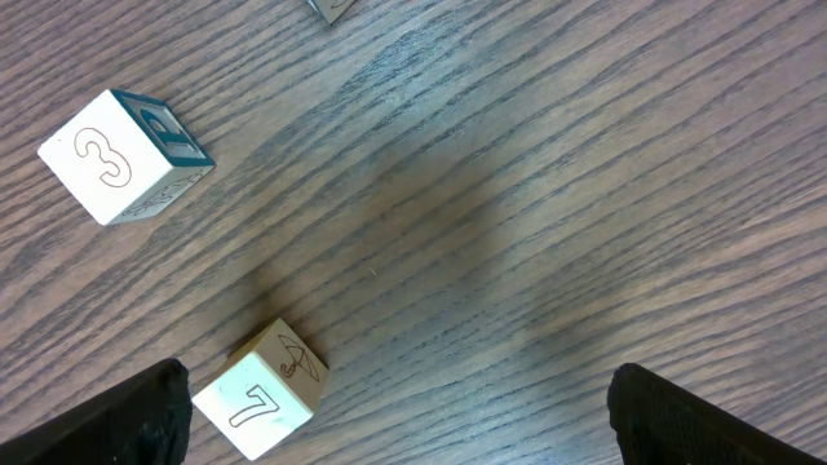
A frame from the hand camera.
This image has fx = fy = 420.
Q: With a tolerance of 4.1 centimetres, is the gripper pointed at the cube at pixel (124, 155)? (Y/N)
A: N
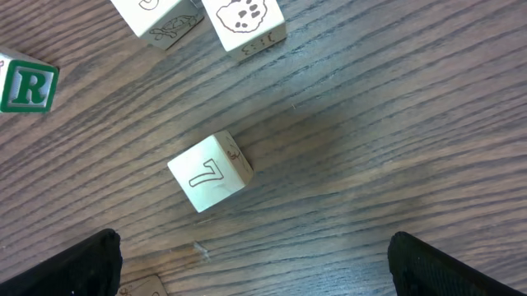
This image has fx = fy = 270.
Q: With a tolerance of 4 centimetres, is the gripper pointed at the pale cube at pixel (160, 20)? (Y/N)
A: N
